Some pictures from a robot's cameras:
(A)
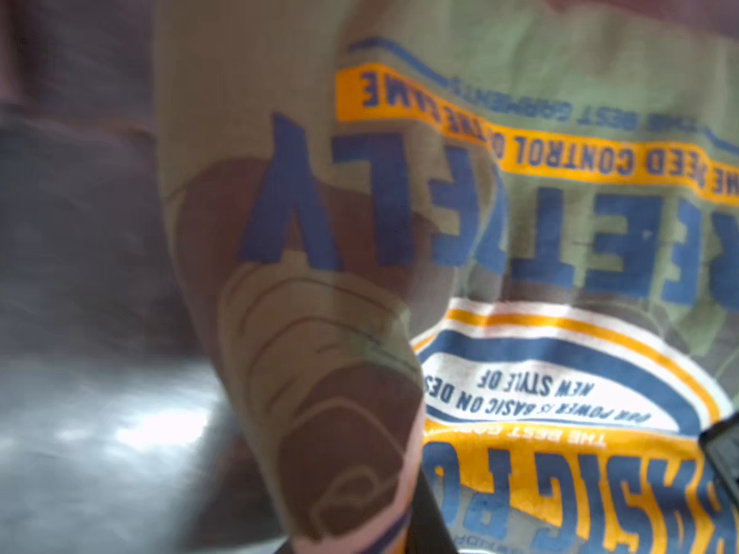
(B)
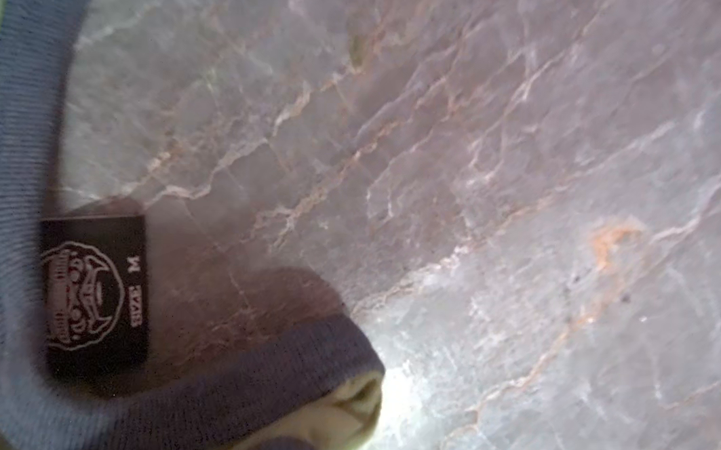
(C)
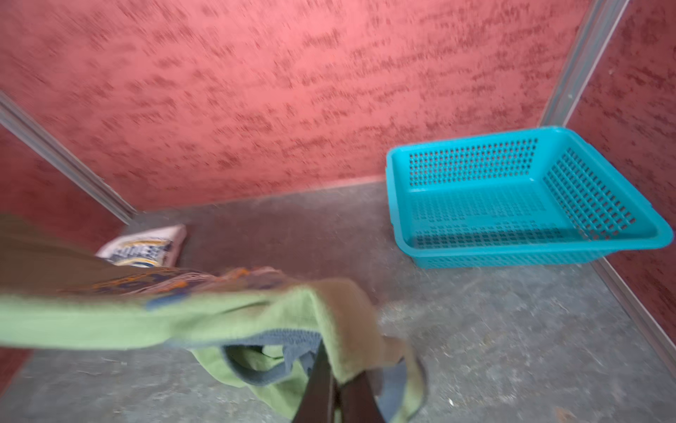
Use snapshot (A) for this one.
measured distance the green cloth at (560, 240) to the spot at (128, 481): 15.6 centimeters
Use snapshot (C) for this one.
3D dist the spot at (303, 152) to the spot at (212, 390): 48.2 centimeters
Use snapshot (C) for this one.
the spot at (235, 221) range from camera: 64.4 centimeters
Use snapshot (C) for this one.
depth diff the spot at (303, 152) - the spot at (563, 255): 24.6 centimeters
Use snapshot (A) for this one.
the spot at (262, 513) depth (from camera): 13.0 centimeters
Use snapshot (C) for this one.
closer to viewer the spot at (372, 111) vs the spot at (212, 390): the spot at (212, 390)
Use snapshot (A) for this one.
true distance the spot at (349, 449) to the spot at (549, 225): 8.4 centimeters
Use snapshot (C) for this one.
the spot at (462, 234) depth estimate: 47.9 centimeters
